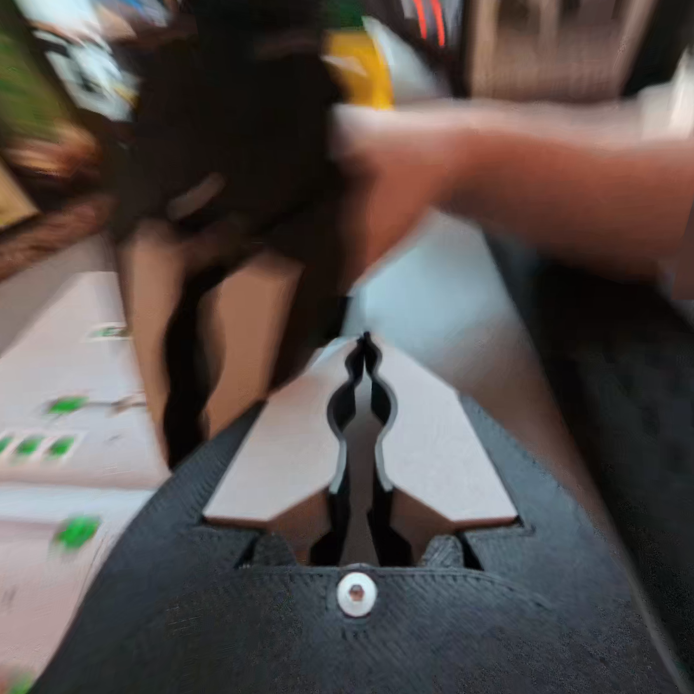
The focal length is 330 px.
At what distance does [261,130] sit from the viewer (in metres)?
0.11

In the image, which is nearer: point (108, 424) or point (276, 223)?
point (276, 223)

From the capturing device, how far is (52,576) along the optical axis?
14.5 centimetres

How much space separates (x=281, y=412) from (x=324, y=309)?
3.9 centimetres

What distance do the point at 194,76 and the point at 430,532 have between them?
0.14 metres

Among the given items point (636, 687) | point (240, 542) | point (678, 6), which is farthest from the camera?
point (678, 6)

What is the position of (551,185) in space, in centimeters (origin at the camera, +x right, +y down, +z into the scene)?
(11.4, -8.9, 18.2)

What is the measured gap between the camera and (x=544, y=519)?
0.197 feet

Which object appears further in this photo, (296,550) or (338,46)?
(338,46)

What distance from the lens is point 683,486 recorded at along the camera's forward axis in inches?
5.04

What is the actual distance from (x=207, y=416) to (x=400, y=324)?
177mm

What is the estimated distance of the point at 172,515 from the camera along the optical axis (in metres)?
0.07

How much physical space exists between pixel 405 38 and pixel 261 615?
0.90 metres

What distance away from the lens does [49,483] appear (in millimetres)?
193

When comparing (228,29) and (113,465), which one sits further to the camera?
(113,465)

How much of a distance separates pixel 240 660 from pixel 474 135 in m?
0.21

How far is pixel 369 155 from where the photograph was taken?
0.462ft

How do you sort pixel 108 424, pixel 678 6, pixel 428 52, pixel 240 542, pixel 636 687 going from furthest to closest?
1. pixel 428 52
2. pixel 678 6
3. pixel 108 424
4. pixel 240 542
5. pixel 636 687

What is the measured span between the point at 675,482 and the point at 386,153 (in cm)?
18.7

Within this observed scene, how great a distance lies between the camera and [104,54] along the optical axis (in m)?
3.95

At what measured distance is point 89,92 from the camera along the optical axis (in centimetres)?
321.3

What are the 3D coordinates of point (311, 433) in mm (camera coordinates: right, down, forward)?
(-8, 22, 83)

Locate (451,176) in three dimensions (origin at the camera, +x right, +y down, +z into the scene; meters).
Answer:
(0.053, -0.084, 0.167)
